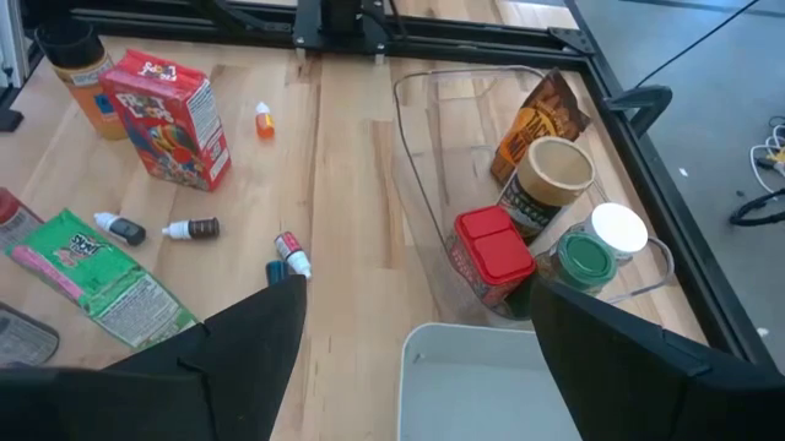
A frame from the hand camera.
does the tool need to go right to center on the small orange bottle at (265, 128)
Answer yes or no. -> No.
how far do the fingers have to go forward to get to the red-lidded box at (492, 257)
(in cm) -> 18.3 cm.
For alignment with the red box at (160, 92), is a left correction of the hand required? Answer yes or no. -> Yes.
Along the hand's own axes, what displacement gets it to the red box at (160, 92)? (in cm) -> 19.2 cm left / 4.2 cm up / 23.2 cm forward.
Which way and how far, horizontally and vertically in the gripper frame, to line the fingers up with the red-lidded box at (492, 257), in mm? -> 68 mm right / 78 mm down.
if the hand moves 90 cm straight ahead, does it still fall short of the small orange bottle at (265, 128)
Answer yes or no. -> No.
